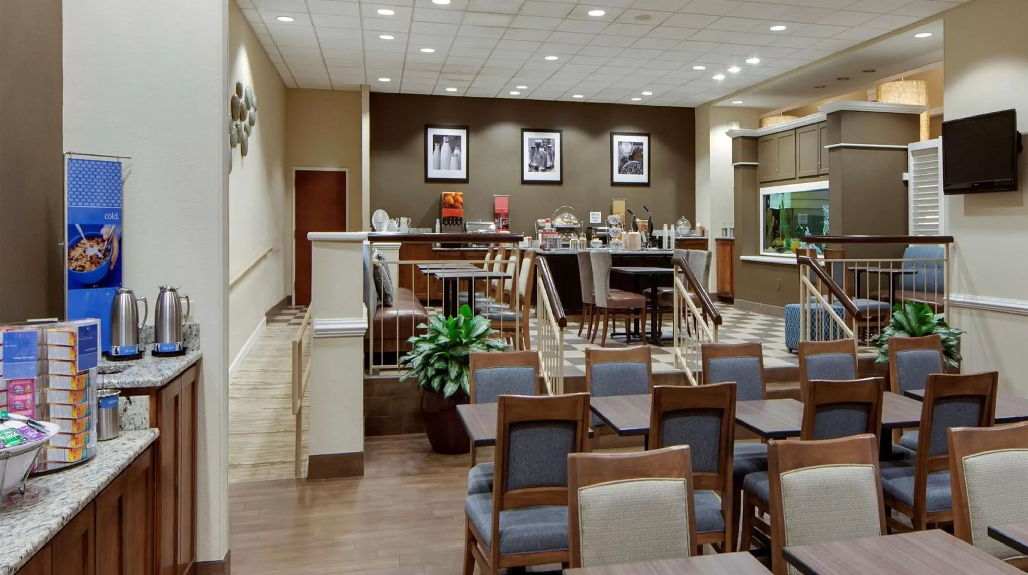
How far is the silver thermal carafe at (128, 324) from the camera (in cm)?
253.1
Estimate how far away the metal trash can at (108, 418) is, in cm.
208.6
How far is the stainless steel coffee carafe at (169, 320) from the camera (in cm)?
262.7
